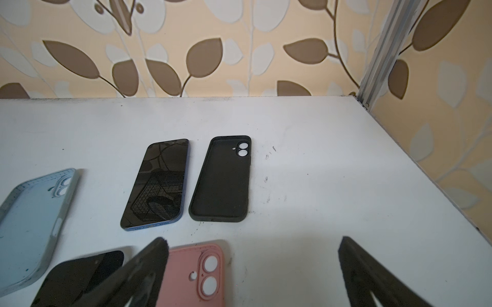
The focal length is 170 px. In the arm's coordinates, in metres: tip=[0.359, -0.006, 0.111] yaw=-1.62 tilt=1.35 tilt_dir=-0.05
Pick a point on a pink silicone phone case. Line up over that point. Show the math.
Pink silicone phone case: at (182, 290)
Spot straight below the gripper: (249, 298)
Offset right in the picture ≈ -0.062 m
Offset up in the picture ≈ 0.006 m
Picture right, in the arm's axes = (cos(yaw), sin(yaw)) = (cos(-1.62), sin(-1.62)) = (-0.049, -0.999)
Picture up, in the arm's axes = (-sin(yaw), cos(yaw)) = (0.999, -0.049)
Move = offset right × picture right + offset up × picture up = -0.062 × (-0.049, -0.999) + 0.006 × (0.999, -0.049) = (0.009, 0.062) m
Goal = tip + move = (0.359, -0.006) + (0.009, 0.062) = (0.368, 0.056) m
Distance to move = √(0.009² + 0.062²) = 0.063 m
Lined up before moving (within 0.02 m)? 0.063 ≥ 0.02, so no
